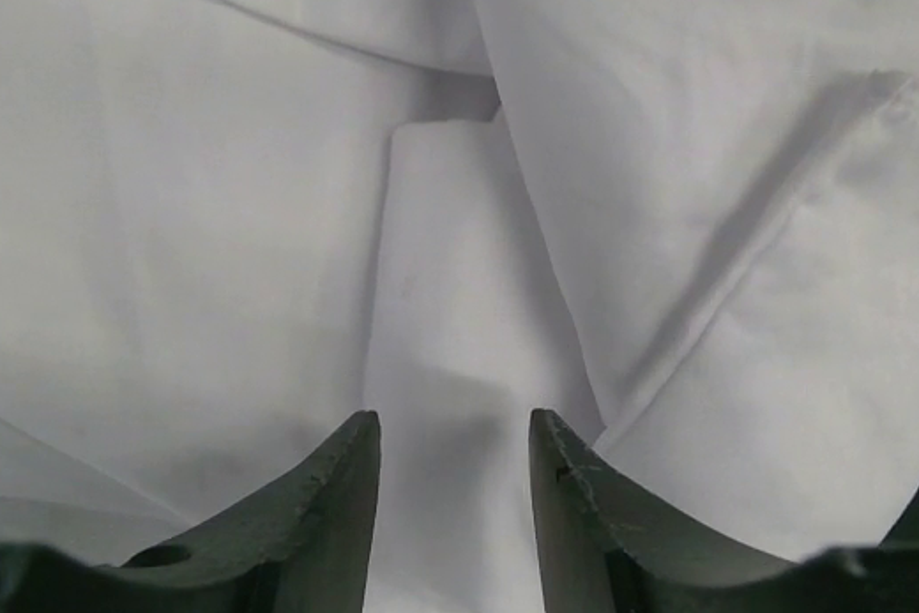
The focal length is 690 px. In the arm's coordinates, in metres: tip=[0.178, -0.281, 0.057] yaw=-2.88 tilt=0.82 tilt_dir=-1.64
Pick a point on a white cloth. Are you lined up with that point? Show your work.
White cloth: pixel (727, 242)
Going straight down, the gripper lands at: (421, 406)
Gap right in the picture ≈ 0.057 m
Gap up in the picture ≈ 0.039 m
Picture right, in the arm's axes = (cos(yaw), sin(yaw)) = (cos(-2.88), sin(-2.88)) = (-0.966, -0.259)
Picture up, in the arm's axes = (-sin(yaw), cos(yaw)) = (0.259, -0.966)
Move = gap right × picture right + gap up × picture up = 0.057 × (-0.966, -0.259) + 0.039 × (0.259, -0.966) = (-0.045, -0.052) m
New position = tip + move = (0.178, -0.281) + (-0.045, -0.052) = (0.133, -0.333) m
Length of the move = √((-0.045)² + (-0.052)²) = 0.069 m
Lined up (within 0.02 m)? 0.069 ≥ 0.02, so no
